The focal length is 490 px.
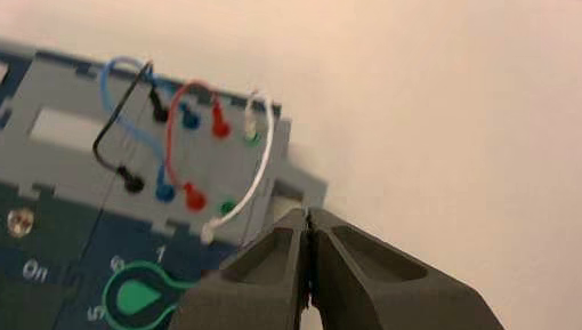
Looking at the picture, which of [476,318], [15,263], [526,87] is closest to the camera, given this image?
[476,318]

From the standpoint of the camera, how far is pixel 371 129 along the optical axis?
440 mm

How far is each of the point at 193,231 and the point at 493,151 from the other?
275 mm

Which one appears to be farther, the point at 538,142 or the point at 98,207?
the point at 538,142

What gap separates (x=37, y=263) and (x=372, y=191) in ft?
0.860

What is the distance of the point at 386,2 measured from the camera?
489 mm

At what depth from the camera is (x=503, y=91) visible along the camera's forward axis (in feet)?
1.503

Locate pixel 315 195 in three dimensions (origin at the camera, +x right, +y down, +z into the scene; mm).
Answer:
(17, 21, 343)

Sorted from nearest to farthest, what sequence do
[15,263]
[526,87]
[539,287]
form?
[15,263], [539,287], [526,87]

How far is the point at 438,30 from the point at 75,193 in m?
0.364

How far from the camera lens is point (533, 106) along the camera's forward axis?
1.488ft

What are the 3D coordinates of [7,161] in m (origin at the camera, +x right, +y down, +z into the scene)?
(-0.205, -0.003, 0.344)

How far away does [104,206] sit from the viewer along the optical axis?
335mm

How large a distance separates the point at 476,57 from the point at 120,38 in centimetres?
34.7

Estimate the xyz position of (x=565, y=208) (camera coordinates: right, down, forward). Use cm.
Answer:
(23.4, 3.7, 42.0)

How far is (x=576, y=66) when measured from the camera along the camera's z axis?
47.1 cm

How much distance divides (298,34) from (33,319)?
32.7cm

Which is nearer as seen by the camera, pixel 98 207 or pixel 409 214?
pixel 98 207

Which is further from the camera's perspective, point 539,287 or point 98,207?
point 539,287

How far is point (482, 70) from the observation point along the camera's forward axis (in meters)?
0.465

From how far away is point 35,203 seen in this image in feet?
1.098

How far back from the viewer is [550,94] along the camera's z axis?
460 mm

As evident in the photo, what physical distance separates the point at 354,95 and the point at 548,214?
0.195 meters
